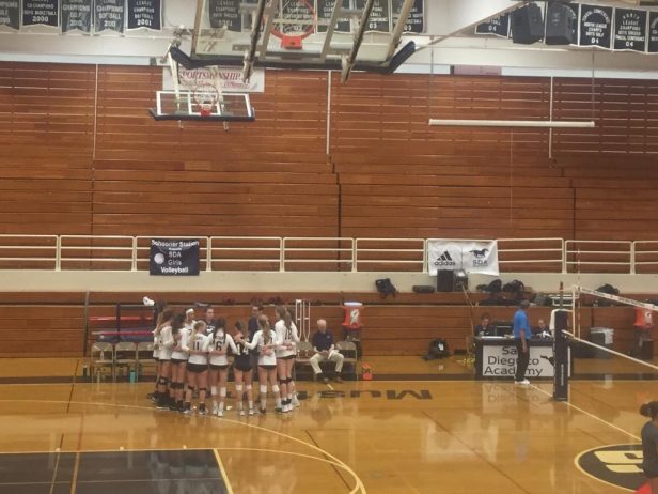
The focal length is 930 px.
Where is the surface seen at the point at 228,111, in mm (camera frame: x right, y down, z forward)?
(-2325, -3112, 21239)

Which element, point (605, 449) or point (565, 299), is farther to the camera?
point (565, 299)

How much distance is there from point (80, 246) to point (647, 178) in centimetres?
1595

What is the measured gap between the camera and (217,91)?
67.8 feet

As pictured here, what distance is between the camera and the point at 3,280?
70.8 feet

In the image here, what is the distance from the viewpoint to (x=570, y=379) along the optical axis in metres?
19.7

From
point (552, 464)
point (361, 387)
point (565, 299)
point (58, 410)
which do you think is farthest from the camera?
point (565, 299)

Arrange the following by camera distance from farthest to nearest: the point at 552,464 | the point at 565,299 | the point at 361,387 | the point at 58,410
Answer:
the point at 565,299, the point at 361,387, the point at 58,410, the point at 552,464

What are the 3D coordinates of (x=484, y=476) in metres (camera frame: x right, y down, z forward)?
(1.93, 2.85, 11.58)

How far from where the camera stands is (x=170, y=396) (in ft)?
51.3

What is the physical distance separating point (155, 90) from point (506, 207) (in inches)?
406

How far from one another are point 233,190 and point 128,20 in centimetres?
595

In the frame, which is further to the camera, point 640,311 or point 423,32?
point 640,311

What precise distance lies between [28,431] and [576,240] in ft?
55.2

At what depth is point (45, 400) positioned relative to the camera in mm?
16288

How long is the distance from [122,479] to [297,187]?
14830 mm

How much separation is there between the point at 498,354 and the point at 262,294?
6.05m

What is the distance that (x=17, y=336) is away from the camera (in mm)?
21548

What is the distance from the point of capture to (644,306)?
13.4 m

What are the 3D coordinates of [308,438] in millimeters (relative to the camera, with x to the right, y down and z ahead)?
(-306, 2803, 13529)

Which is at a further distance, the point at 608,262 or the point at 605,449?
the point at 608,262

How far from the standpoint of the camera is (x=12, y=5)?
790 inches

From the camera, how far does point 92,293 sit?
2189 cm
